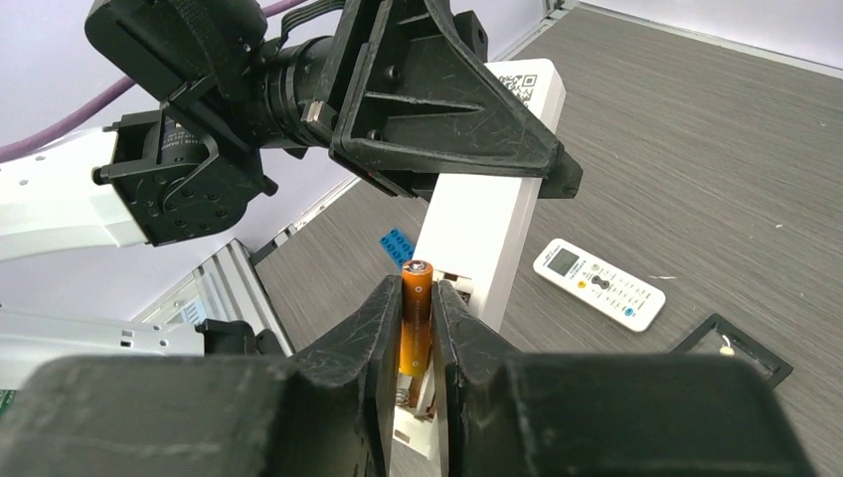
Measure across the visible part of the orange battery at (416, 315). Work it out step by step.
Physical span ~ 4.3 cm
Endpoints: (414, 380), (418, 259)
Apparent span = sqrt((418 - 414)**2 + (380 - 259)**2) = 121 px
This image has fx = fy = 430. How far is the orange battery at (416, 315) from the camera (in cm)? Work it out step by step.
Depth = focal length * physical span / apparent span = 430 * 4.3 / 121 = 15.3 cm
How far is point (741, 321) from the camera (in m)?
0.397
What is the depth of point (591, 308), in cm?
45.3
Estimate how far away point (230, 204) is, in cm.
26.1
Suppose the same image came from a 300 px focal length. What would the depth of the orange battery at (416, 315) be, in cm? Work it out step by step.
Depth = focal length * physical span / apparent span = 300 * 4.3 / 121 = 10.7 cm
